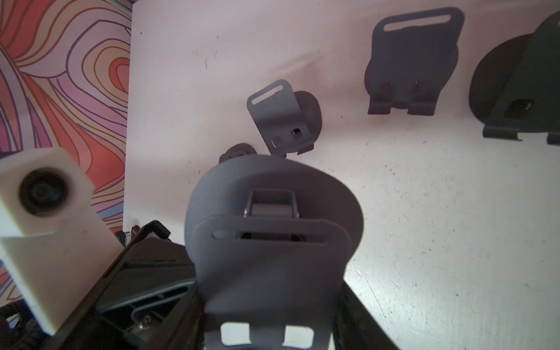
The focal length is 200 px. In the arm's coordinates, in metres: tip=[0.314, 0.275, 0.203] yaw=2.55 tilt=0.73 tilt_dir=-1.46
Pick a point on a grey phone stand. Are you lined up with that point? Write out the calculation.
Grey phone stand: pixel (273, 257)
Spot straight below the gripper: (271, 286)
Gap right in the image ≈ 0.012 m
Gap up in the image ≈ 0.020 m
Image right, in the arm's axes = (cos(yaw), sin(yaw)) = (cos(2.55), sin(2.55)) = (-0.830, 0.558)
Image up, in the arm's axes = (-sin(yaw), cos(yaw)) = (-0.558, -0.830)
Move = gap right × image right + gap up × image up = 0.012 × (-0.830, 0.558) + 0.020 × (-0.558, -0.830) = (-0.021, -0.010) m
New position = tip + move = (0.314, 0.275) + (-0.021, -0.010) = (0.293, 0.265) m
Distance to move = √((-0.021)² + (-0.010)²) = 0.023 m
Lined up (within 0.02 m)? 0.023 ≥ 0.02, so no
